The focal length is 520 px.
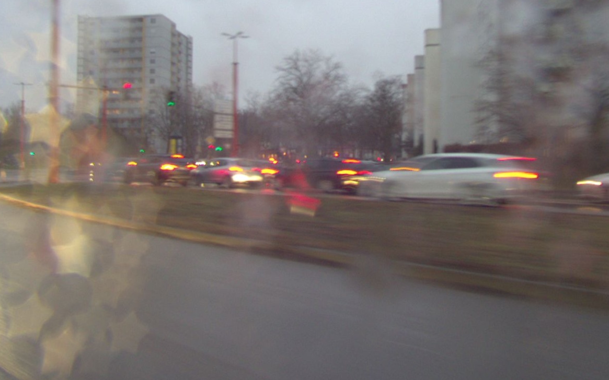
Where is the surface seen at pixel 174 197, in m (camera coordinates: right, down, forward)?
(-4.52, 0.24, 18.02)

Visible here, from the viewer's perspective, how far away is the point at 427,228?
34.4 feet

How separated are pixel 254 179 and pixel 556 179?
15058mm

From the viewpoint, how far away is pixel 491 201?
45.5 ft

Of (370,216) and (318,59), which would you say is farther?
(318,59)

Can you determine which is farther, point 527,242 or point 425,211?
point 425,211

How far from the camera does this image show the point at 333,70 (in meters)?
66.7

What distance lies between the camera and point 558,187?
14.1 meters

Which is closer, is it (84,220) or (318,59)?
(84,220)

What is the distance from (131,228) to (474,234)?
21.2 ft

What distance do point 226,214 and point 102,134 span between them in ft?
174

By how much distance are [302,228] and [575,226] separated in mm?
5191

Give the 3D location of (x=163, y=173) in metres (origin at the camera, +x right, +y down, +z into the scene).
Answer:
(-6.67, -0.76, 24.43)

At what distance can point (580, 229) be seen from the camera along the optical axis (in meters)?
10.1

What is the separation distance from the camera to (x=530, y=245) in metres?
8.64

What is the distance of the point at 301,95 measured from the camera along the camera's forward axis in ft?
226

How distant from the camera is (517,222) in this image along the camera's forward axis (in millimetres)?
10793

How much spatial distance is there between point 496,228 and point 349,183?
10882 millimetres

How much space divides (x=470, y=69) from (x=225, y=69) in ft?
108

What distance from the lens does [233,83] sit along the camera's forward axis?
45.8 metres

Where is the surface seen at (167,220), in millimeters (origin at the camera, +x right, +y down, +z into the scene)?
(-2803, 599, 10635)

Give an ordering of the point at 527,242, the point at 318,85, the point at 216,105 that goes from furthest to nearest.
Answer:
the point at 318,85 > the point at 216,105 > the point at 527,242

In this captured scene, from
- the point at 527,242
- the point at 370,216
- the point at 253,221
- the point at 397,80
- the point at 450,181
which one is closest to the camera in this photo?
the point at 527,242
